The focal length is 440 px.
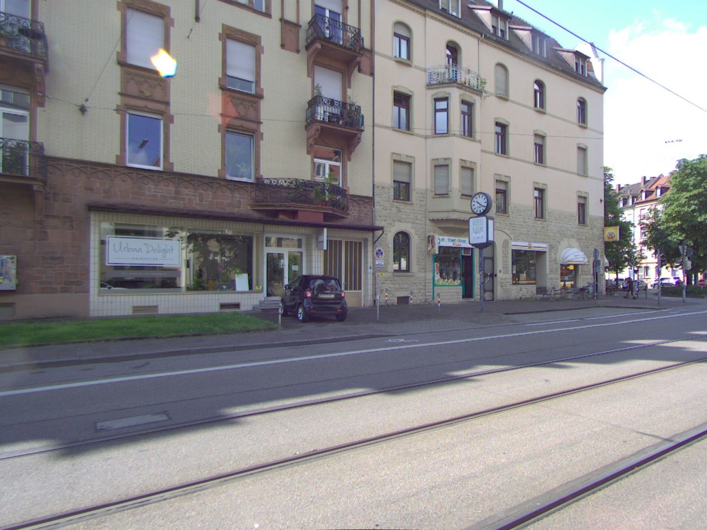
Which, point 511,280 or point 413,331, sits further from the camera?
point 511,280

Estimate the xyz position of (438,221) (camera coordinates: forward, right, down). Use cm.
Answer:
(2299, 453, -222)

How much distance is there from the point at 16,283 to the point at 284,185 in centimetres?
968

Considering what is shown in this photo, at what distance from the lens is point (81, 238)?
14.9m

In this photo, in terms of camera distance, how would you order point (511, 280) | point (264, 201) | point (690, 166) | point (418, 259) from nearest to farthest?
point (264, 201), point (418, 259), point (511, 280), point (690, 166)

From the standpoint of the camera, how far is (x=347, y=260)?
2066 centimetres

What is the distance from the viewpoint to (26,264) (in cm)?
1411

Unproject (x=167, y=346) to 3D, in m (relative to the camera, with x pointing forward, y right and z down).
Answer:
(9.63, -4.03, 1.70)

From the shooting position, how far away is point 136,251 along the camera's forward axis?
15708mm

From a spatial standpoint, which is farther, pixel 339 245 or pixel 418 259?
pixel 418 259

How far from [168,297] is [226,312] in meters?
3.51

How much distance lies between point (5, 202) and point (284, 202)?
8847 mm

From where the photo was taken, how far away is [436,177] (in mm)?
22839

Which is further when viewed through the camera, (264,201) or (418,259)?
(418,259)

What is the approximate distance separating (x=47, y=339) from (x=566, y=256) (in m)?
28.5

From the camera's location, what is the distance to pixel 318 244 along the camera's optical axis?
62.7ft

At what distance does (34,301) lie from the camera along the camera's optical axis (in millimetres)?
14151

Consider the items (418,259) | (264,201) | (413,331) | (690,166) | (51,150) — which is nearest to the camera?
(413,331)

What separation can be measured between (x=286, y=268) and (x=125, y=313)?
9300 mm

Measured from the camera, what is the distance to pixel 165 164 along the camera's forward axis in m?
16.3

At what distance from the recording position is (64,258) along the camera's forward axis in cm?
1462

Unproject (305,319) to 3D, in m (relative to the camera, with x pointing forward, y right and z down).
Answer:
(14.25, -1.55, 1.71)

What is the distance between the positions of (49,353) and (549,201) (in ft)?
93.3
